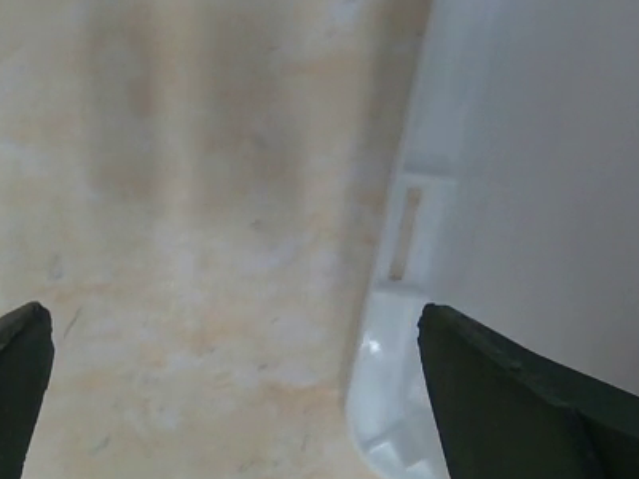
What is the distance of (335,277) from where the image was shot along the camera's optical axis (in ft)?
0.789

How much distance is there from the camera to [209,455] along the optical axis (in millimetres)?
262

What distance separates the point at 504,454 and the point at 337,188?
5.34 inches

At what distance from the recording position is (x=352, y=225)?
0.234m

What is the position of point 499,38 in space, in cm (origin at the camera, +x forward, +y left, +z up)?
(21.8, -6.1, 6.8)

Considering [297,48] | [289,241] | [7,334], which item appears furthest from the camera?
[289,241]

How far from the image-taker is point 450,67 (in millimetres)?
219

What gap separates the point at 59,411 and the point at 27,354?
13.8 centimetres

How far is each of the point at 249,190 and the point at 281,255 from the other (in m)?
0.028

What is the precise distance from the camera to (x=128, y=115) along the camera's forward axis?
8.36 inches

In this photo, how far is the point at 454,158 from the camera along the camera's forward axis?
230mm

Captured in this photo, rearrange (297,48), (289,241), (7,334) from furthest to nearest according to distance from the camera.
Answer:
(289,241), (297,48), (7,334)

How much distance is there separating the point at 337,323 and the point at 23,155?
0.437ft

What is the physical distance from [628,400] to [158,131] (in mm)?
169

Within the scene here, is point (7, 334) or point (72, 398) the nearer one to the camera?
point (7, 334)

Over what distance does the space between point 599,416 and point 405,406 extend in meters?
0.183

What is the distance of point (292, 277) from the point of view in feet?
0.783

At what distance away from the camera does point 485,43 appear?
0.714 feet

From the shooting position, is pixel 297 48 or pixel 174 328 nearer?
pixel 297 48

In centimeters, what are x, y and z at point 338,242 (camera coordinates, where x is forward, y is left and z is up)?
(23.6, -0.7, -0.1)

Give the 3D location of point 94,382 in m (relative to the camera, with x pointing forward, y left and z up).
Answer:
(0.245, 0.091, -0.058)

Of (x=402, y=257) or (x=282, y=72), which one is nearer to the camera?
(x=282, y=72)

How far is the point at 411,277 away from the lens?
0.800ft
